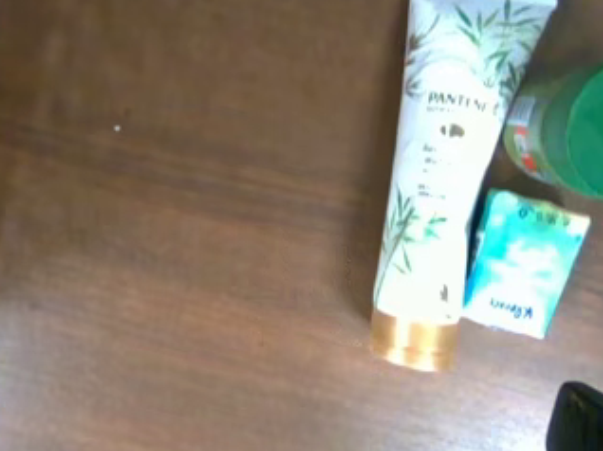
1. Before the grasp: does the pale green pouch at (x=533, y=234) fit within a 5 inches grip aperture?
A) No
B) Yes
B
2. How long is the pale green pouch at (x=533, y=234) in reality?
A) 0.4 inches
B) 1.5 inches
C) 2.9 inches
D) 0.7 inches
C
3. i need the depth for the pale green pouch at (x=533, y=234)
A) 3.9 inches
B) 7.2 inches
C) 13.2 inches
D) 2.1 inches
C
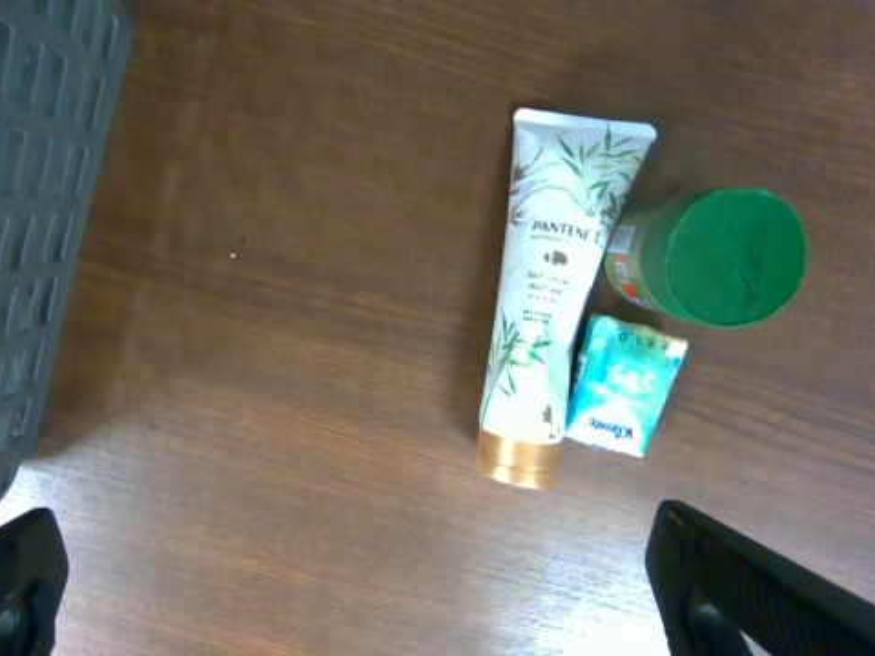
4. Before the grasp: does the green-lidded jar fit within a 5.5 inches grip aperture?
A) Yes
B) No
A
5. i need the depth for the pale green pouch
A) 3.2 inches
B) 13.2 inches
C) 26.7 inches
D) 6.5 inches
B
